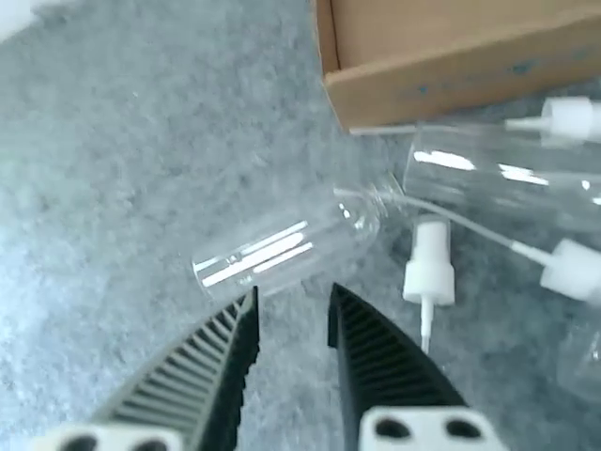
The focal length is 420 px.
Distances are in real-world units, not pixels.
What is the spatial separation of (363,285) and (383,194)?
5.4 cm

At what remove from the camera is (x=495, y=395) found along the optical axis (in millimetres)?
194

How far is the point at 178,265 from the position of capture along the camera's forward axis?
0.901 feet

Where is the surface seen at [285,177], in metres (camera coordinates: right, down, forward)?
(-0.008, -0.032, 0.268)

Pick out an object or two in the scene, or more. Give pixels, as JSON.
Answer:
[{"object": "clear bottle", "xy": [282, 250]}]

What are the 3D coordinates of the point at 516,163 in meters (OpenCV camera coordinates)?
(0.113, -0.034, 0.220)

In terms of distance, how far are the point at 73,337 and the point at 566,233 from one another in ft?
0.986

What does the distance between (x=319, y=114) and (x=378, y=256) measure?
104mm

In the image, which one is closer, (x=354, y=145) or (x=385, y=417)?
(x=385, y=417)

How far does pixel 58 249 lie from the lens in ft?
1.038

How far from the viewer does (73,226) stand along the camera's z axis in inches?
12.54

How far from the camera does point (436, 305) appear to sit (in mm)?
213

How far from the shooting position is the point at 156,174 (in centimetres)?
30.7

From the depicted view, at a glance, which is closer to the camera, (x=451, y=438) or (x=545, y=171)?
(x=451, y=438)

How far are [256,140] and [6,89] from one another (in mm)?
293

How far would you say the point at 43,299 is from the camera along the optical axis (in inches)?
12.05

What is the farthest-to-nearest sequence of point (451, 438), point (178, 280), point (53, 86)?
point (53, 86), point (178, 280), point (451, 438)

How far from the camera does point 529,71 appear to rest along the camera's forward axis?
0.701 ft
